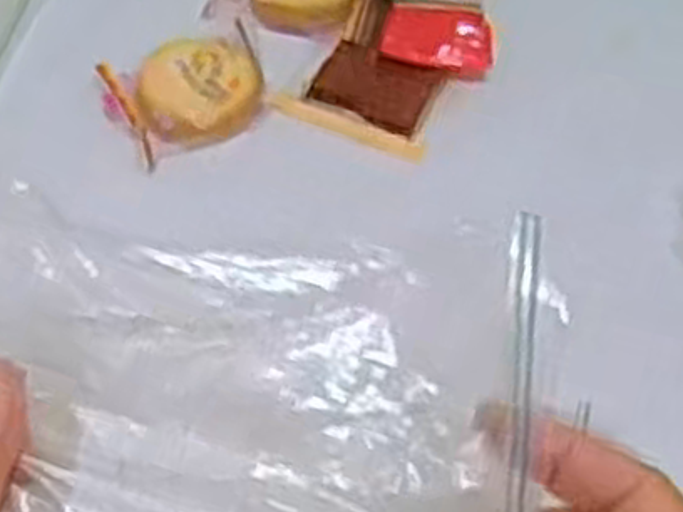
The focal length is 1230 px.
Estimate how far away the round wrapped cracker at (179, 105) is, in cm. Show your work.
Edges: (107, 118), (262, 69)
Physical size ≈ 6.8 cm
Size in pixels = √((262 − 107)² + (118 − 69)²) = 163 px
Depth = focal length × physical size ÷ size in pixels = 1230 × 6.8 ÷ 163 = 51.3 cm
